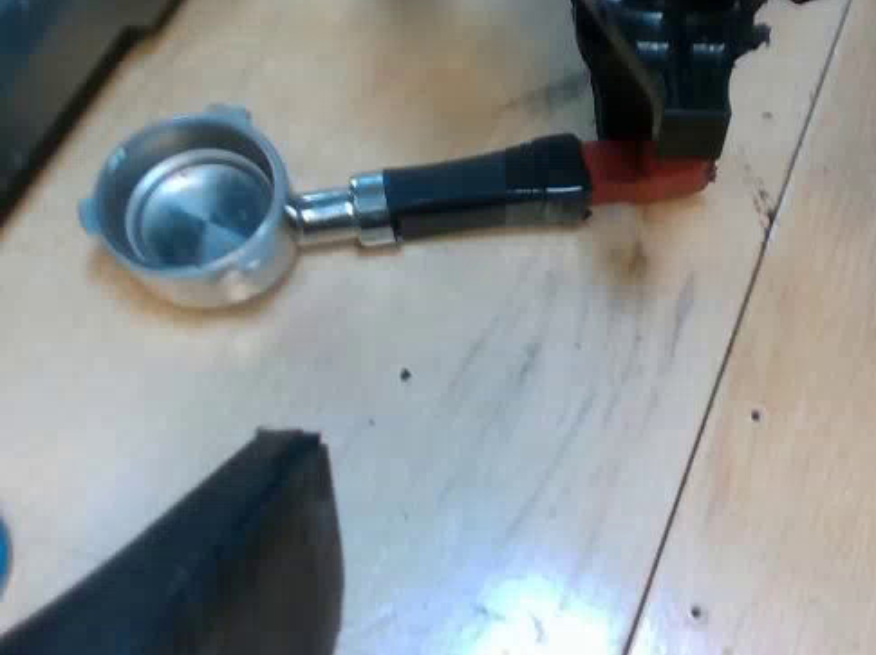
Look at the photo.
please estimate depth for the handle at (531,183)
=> 38.3 cm
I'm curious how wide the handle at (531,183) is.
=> 2.6 cm
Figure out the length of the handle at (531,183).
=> 7.1 cm
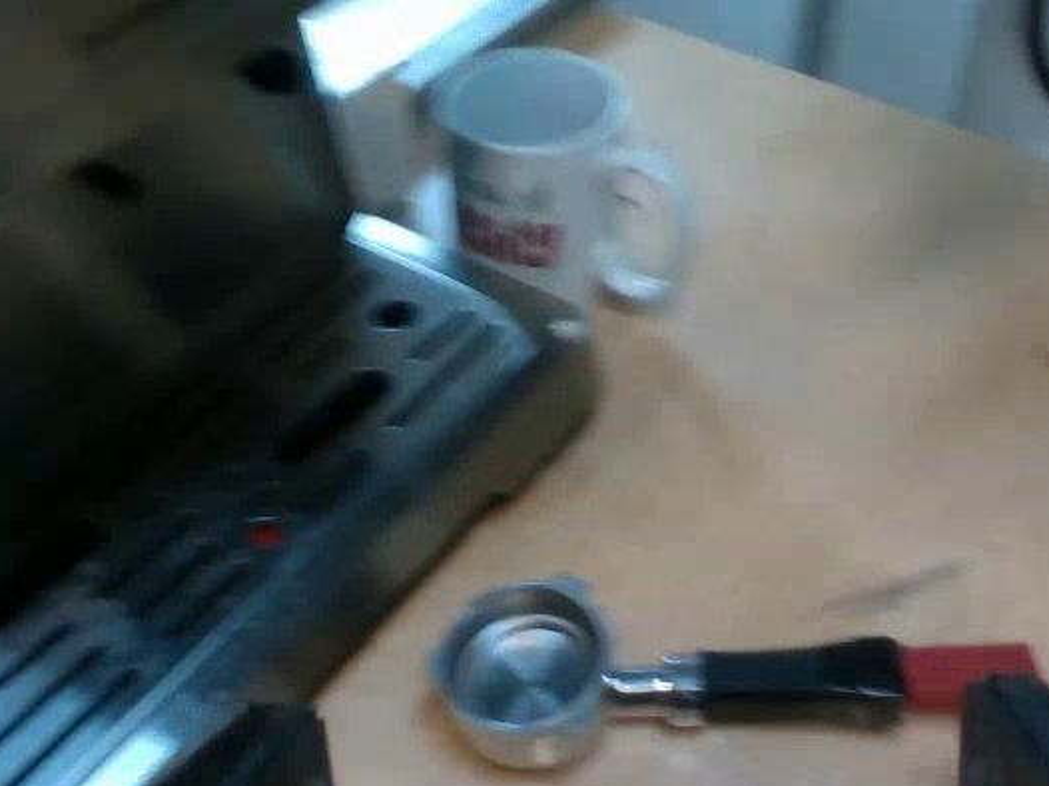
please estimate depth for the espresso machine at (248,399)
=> 45.8 cm
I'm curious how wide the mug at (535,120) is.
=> 9.3 cm
